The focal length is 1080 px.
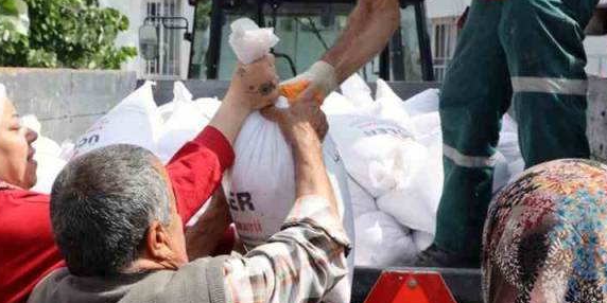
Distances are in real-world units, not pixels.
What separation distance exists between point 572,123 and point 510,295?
1312 mm

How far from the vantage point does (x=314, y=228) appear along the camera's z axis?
5.99ft

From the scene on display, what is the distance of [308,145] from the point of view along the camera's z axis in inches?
80.6

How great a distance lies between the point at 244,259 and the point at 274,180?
1.12 feet

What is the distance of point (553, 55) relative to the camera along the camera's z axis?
92.3 inches

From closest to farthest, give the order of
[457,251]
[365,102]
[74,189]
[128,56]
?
[74,189] < [457,251] < [365,102] < [128,56]

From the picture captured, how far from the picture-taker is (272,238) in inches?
72.2

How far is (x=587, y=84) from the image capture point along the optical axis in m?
2.44

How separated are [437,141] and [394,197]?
491 millimetres

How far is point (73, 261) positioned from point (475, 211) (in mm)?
1192

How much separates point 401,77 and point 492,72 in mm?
2891

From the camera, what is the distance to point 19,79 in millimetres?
3415

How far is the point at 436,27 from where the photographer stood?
17633mm

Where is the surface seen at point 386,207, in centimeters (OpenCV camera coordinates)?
(22, 15, 285)

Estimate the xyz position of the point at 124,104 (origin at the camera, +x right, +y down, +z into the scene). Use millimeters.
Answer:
(-519, -137, 3145)

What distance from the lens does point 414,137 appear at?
3235 millimetres

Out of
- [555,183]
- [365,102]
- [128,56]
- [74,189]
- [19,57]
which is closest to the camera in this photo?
[555,183]

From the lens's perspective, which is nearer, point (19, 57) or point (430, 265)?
point (430, 265)

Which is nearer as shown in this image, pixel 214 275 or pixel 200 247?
pixel 214 275

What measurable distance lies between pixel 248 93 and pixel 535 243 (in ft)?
3.55

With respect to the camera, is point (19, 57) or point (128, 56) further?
point (128, 56)

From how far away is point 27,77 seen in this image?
11.4ft

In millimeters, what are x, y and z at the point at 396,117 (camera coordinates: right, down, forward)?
(304, -112, 3536)
